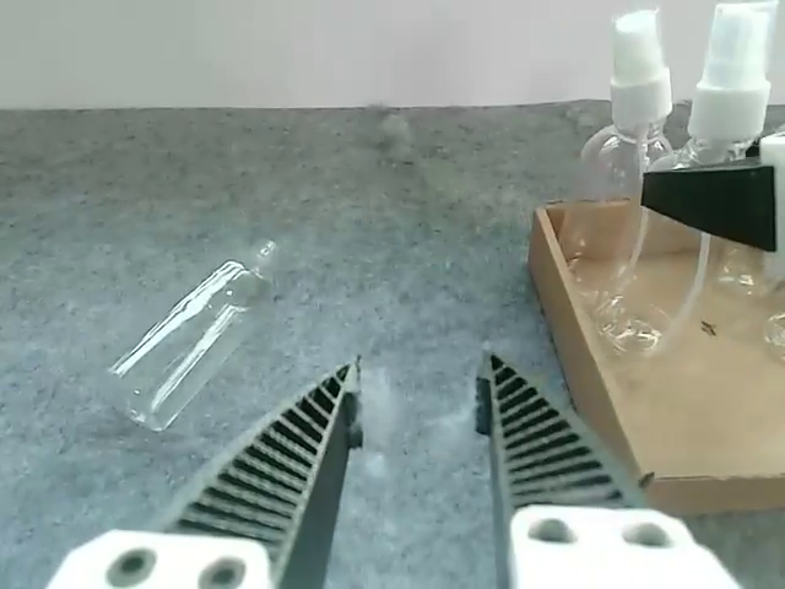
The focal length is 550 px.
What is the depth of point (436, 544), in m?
0.219
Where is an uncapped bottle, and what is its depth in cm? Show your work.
Position in the image: (190, 346)
Edges: (124, 412), (273, 263)
Span in the image = √((273 - 124)² + (412 - 263)²) = 211 px
Actual span ≈ 11.2 cm
Depth = focal length × actual span / span in the image = 550 × 11.2 / 211 = 29.2 cm
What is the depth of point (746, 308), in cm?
29.4
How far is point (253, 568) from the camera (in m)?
0.071
